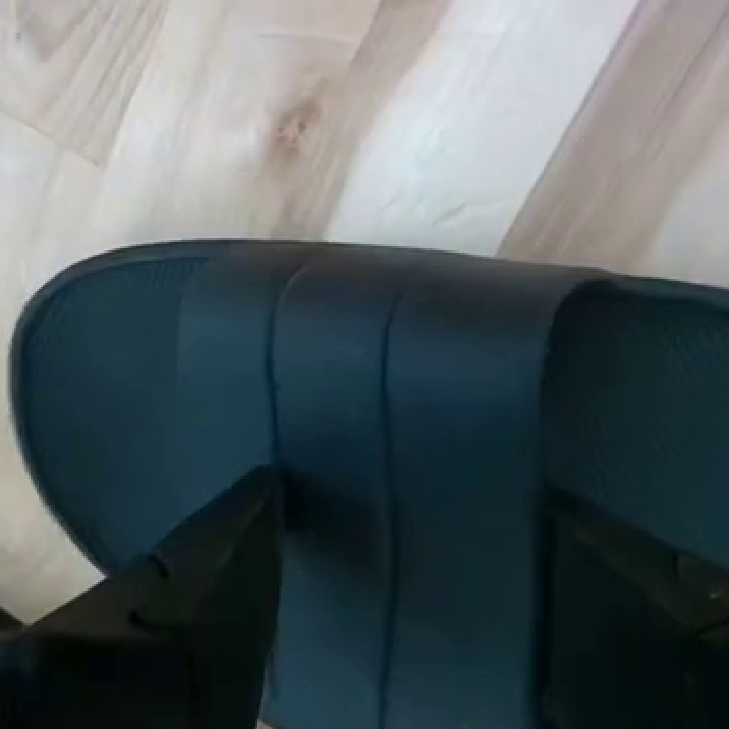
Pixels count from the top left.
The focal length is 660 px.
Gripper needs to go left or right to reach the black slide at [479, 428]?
In this image, the black slide at [479, 428] sits on the gripper's right.
